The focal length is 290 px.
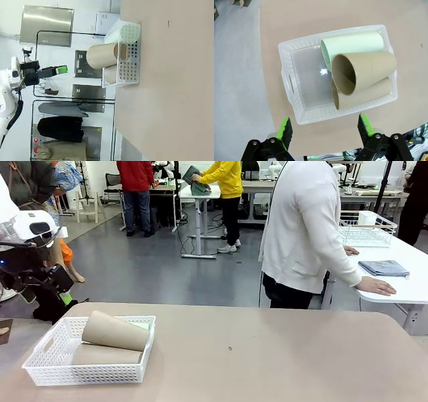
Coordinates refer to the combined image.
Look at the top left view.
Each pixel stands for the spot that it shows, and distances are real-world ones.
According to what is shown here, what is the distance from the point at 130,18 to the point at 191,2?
21.10 inches

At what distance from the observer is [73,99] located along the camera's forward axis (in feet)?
13.985

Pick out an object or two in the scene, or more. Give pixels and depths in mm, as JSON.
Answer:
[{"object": "basket", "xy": [130, 69], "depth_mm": 885}]

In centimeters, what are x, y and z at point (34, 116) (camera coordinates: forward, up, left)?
(412.9, -51.0, 105.1)

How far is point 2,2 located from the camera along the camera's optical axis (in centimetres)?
409.6

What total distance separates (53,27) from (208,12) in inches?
154.31

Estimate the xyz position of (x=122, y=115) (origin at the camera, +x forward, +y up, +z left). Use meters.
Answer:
(1.109, -0.132, -0.058)

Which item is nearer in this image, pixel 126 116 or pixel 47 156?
pixel 126 116

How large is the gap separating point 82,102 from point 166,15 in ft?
11.990

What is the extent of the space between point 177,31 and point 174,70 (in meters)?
0.086

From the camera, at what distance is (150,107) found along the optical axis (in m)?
0.792

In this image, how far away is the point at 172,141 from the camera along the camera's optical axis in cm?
62.1

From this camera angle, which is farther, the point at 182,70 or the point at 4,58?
the point at 4,58

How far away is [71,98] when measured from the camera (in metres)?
4.263

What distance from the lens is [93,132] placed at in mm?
4313

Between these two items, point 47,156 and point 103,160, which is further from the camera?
point 103,160

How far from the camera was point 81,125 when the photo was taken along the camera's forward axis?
4163mm

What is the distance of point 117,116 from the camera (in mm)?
1196
